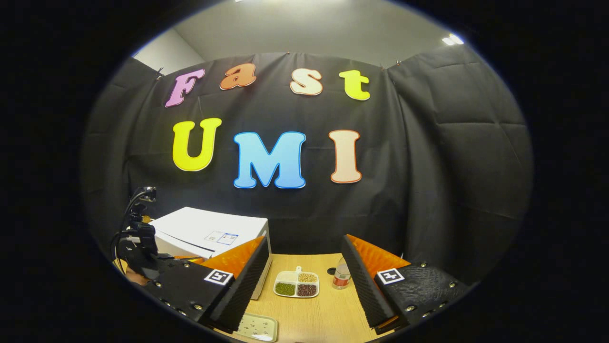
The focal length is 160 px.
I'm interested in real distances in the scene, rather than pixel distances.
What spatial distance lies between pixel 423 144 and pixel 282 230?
804mm

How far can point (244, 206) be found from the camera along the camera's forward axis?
0.691 metres

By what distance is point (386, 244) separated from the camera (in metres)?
0.680

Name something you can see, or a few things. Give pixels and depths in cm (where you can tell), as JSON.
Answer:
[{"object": "white speckled tile", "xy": [257, 327]}, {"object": "microwave", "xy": [209, 228], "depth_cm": 38.3}, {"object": "plastic bottle", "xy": [340, 275], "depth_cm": 35.7}]

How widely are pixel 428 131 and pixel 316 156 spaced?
1.802 feet

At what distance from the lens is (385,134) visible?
69.8cm

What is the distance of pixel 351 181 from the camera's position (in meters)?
0.725

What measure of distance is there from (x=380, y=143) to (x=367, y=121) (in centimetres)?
15.1

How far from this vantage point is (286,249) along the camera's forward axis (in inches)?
28.22

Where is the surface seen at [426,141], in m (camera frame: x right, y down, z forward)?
(0.517, -0.162, 0.482)

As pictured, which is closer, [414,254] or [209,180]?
[414,254]

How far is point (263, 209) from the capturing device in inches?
27.55

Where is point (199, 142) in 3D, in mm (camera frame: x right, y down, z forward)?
(-556, -192, 643)

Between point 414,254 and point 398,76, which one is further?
point 398,76

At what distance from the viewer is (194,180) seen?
64.9cm

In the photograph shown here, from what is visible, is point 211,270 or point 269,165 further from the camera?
point 269,165

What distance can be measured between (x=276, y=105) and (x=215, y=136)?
36.5cm

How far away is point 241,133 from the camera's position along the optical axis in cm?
67.6
